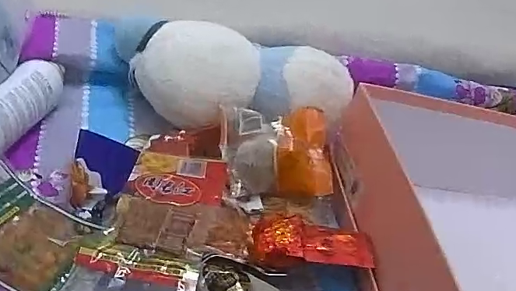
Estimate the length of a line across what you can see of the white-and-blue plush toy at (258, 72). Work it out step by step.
Real size ≈ 23.2 cm
Opposite edges: (131, 75), (348, 71)
Apparent size = √((348 − 131)² + (75 − 71)²) = 217 px
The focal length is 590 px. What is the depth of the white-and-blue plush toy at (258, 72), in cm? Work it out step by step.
Distance from the camera = focal length × real size / apparent size = 590 × 23.2 / 217 = 63.1 cm
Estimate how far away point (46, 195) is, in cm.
51.7
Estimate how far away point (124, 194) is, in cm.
49.4
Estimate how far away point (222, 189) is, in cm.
51.1
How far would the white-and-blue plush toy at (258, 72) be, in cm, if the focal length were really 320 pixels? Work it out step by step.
Distance from the camera = focal length × real size / apparent size = 320 × 23.2 / 217 = 34.2 cm
